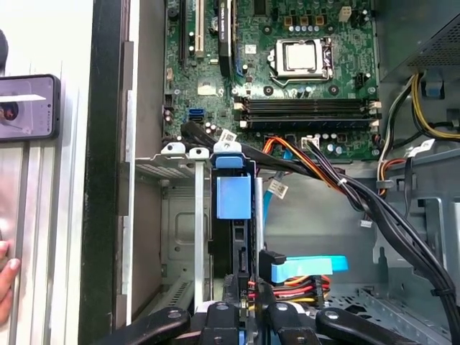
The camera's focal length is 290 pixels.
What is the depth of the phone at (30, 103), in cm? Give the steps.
Actual span ≈ 7.7 cm
Edge pixels: (30, 75), (30, 139)
Span in the image = 139 − 75 = 64 px
Depth = focal length × actual span / span in the image = 290 × 7.7 / 64 = 34.9 cm
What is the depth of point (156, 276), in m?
0.290
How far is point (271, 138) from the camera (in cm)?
29.1
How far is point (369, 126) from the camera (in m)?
0.315
